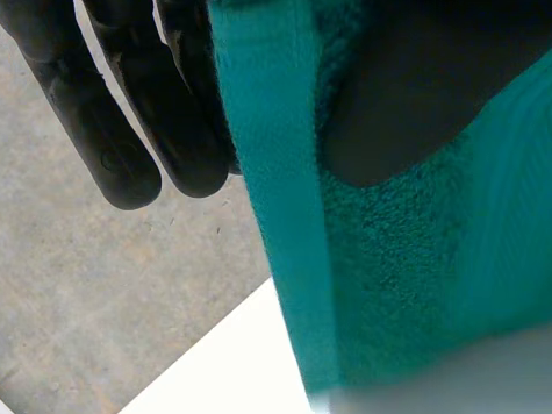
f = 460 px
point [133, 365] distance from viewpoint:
619 millimeters
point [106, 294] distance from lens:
609 millimeters
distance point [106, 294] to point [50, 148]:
210 millimeters
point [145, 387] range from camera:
621 millimeters
